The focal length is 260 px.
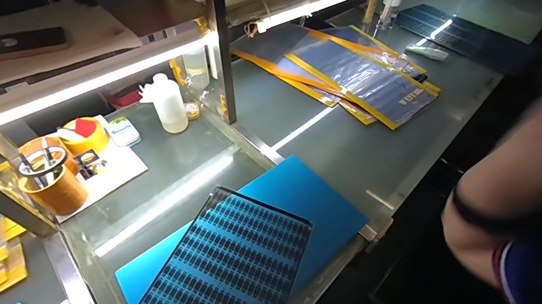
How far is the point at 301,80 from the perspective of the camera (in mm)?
999

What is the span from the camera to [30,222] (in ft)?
1.674

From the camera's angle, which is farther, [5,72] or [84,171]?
[84,171]

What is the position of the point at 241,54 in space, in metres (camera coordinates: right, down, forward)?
(-0.129, -0.424, 1.124)

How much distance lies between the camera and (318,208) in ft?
2.032

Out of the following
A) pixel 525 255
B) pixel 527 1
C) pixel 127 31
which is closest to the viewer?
pixel 525 255

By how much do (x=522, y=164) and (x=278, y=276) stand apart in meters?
0.445

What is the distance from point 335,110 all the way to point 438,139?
322 mm

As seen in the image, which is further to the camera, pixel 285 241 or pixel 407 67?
pixel 407 67

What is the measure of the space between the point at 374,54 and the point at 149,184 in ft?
3.531

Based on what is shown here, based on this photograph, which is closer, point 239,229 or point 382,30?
point 239,229

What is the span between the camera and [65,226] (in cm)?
58.5

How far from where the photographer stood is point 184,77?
912mm

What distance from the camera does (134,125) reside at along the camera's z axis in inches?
30.29

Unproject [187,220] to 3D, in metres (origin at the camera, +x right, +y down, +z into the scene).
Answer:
(-0.192, 0.159, 0.595)

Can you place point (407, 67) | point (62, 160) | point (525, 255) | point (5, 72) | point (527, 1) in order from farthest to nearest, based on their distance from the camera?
point (527, 1), point (407, 67), point (62, 160), point (5, 72), point (525, 255)

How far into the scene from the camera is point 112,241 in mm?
564

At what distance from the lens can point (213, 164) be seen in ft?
2.380

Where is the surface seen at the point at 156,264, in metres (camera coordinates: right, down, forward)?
(-0.236, 0.233, 0.535)

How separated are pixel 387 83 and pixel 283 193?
67.1 cm

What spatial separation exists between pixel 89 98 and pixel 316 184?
1.837m

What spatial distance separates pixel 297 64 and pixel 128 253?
0.873 meters

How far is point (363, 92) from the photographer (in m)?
0.950
